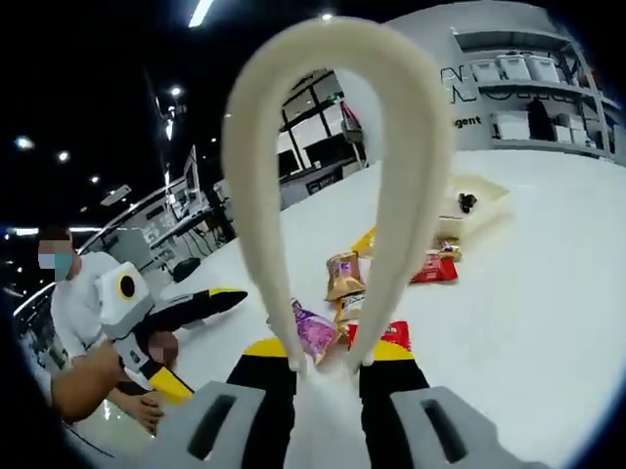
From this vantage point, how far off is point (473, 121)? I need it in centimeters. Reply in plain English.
156.8 cm or so.
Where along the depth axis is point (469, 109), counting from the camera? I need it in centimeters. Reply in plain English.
It's 151.7 cm away.
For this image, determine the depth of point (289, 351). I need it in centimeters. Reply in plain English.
Looks like 6.7 cm.
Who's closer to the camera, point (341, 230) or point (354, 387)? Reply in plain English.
Point (354, 387).
